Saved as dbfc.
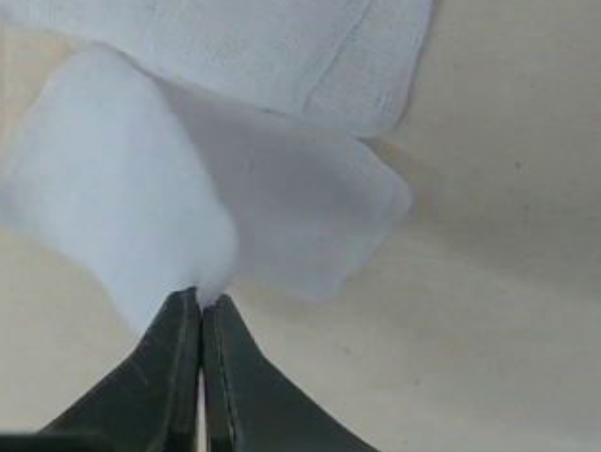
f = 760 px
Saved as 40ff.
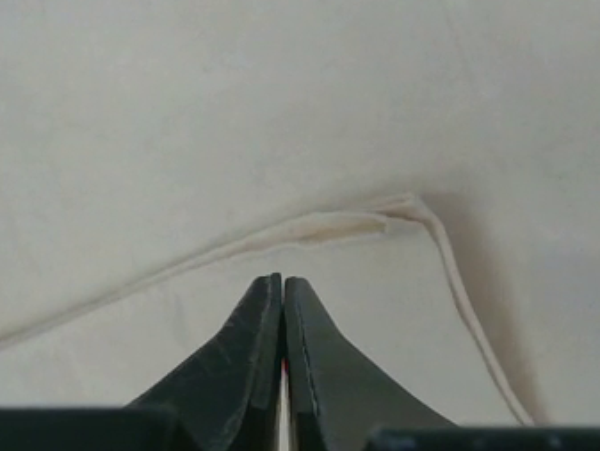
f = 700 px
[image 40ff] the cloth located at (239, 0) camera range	24.7 cm
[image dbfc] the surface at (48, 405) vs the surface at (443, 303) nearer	the surface at (443, 303)
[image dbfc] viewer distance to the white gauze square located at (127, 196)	16.5 cm
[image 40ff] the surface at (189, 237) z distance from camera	27.2 cm
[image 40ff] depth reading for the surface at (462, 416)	24.2 cm
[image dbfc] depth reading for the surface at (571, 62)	13.4 cm
